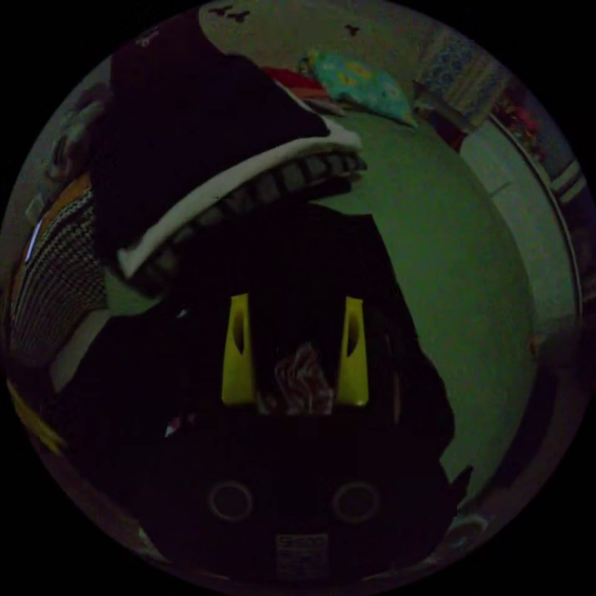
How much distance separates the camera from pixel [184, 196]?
roughly 14.7cm

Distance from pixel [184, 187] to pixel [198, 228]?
roughly 5.2cm

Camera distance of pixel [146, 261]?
roughly 15.3cm

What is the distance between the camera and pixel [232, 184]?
roughly 16.7cm

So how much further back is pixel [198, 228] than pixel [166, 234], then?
roughly 2.5cm

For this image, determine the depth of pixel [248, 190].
roughly 18.5cm

